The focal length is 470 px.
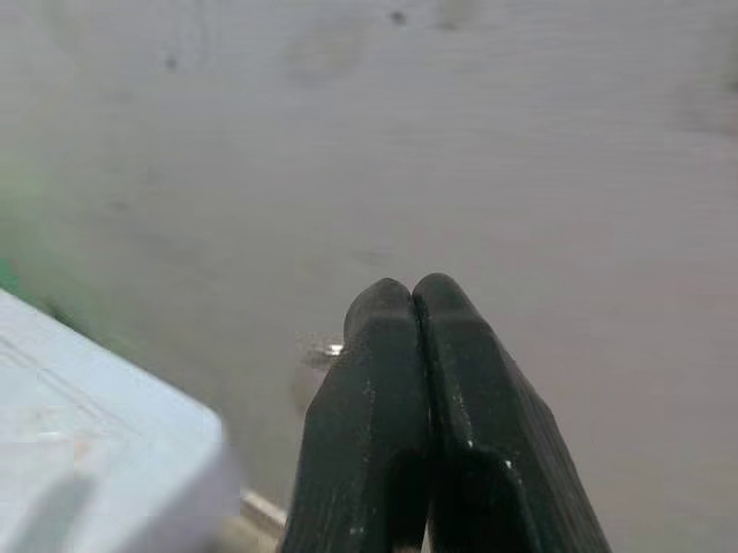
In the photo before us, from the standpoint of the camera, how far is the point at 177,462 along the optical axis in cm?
17.6

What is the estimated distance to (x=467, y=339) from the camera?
0.070 m

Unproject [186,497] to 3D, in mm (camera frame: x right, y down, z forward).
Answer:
(-67, 82, 170)

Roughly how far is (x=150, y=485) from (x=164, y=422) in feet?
0.099

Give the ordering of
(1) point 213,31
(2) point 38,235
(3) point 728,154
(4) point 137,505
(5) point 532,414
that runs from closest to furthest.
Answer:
(5) point 532,414, (4) point 137,505, (3) point 728,154, (1) point 213,31, (2) point 38,235

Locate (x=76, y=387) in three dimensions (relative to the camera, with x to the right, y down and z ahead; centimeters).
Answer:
(-13.5, 5.3, 21.4)

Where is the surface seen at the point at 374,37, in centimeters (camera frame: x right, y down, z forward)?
(0.3, -15.0, 29.4)

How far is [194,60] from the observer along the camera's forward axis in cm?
39.0

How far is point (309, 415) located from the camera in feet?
0.209

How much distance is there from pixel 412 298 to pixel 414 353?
0.078 feet

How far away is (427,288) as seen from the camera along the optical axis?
0.090 meters

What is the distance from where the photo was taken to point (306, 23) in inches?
12.41

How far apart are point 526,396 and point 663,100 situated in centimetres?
22.8

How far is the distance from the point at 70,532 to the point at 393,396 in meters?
0.155

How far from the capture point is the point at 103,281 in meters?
0.830

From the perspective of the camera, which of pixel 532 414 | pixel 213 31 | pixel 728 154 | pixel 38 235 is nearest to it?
pixel 532 414

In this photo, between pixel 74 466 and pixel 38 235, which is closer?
pixel 74 466

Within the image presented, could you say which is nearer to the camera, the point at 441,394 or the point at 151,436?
the point at 441,394

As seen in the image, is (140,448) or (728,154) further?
(728,154)

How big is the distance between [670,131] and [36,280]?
1.051 m

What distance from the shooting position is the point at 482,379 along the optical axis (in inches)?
2.50

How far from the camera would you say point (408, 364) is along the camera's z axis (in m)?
0.066
